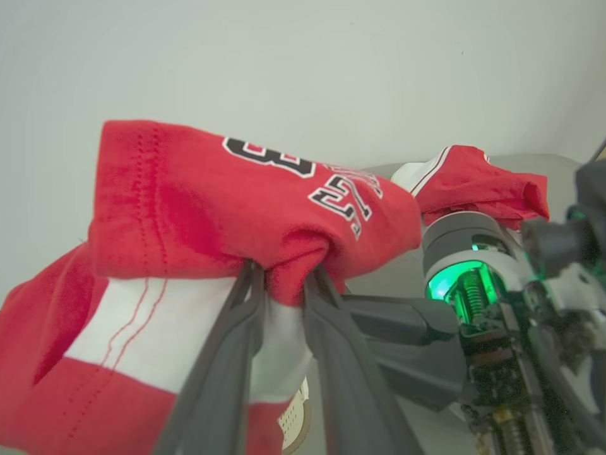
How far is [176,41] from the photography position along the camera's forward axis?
45.1cm

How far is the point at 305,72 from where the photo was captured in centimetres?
57.9

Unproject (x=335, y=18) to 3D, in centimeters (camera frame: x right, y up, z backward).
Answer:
(5.8, 36.9, -54.0)

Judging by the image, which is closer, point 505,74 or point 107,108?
point 107,108

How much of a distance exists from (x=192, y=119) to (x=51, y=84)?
0.671 ft

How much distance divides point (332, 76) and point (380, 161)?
0.286 m

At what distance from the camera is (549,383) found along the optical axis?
0.440 ft

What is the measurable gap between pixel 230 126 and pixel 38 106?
291 millimetres

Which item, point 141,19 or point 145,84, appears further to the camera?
point 145,84

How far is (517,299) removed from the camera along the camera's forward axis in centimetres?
15.6

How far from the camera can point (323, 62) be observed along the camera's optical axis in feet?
1.908

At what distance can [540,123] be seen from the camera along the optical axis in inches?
42.41

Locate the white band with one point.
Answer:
(281, 347)

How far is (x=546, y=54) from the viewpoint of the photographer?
87.0cm

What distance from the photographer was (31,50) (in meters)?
0.377

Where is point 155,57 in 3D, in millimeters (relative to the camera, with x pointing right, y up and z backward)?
(-222, 256, -452)

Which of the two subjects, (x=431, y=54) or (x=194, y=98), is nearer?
(x=194, y=98)

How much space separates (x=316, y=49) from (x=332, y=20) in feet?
0.175
